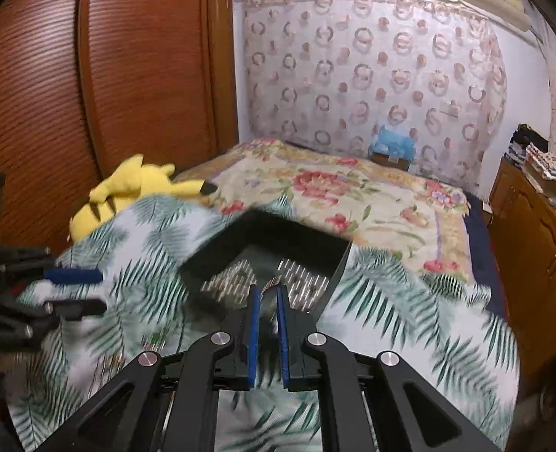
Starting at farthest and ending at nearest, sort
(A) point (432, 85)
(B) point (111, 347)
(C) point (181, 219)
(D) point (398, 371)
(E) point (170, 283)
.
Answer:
(A) point (432, 85)
(C) point (181, 219)
(E) point (170, 283)
(B) point (111, 347)
(D) point (398, 371)

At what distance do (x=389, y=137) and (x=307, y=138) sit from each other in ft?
2.459

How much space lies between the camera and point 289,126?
81.60 inches

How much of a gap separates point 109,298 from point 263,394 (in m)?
0.223

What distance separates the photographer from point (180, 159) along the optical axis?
1155 millimetres

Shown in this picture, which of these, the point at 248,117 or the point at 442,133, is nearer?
the point at 442,133

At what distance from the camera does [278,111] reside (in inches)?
80.02

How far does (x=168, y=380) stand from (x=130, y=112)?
1096 mm

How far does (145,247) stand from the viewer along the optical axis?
0.314 m

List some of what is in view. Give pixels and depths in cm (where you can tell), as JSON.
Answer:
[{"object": "wooden wardrobe", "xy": [79, 92]}, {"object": "box", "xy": [269, 260], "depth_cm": 28.7}]

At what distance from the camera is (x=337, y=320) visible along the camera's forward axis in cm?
22.1

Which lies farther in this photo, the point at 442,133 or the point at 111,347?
the point at 442,133

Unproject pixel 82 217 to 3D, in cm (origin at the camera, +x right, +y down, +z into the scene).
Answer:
(-58.0, -3.4, 51.7)

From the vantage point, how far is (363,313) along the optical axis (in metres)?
0.226

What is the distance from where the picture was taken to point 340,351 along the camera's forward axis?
0.236ft

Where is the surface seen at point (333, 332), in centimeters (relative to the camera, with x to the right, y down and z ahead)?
(5.5, 10.5, 21.0)

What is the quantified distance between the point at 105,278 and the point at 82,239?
0.146 metres

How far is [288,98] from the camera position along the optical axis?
1.915 m
